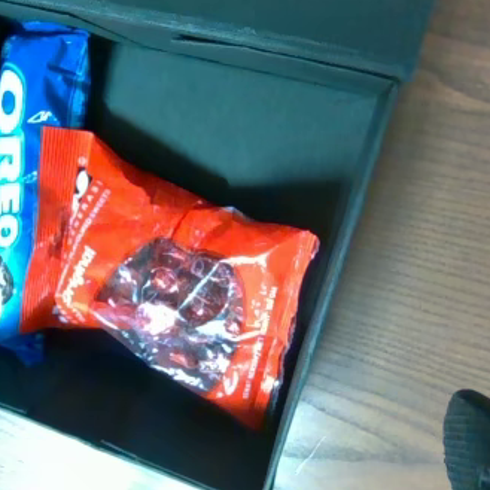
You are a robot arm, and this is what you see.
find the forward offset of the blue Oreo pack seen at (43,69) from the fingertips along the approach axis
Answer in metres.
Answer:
About 0.171 m.
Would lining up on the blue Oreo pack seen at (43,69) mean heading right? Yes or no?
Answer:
No.
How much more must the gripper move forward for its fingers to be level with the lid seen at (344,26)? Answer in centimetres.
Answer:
About 9.6 cm.
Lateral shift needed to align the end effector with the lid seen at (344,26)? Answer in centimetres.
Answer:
Right: 4.4 cm.
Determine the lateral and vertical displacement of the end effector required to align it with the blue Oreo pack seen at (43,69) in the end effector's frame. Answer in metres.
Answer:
Left: 0.076 m; up: 0.055 m.
